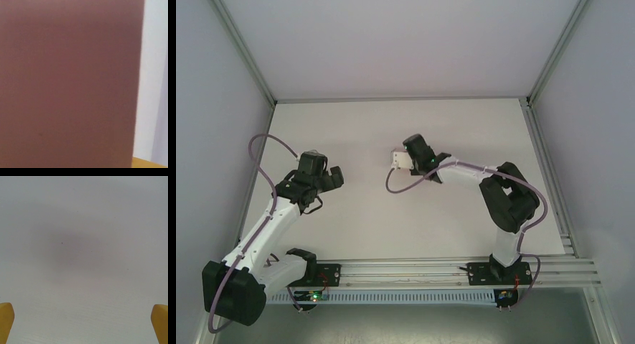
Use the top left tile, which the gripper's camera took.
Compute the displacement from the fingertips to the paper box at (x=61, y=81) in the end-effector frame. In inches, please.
left 0 inches / up 2 inches / back 1 inch
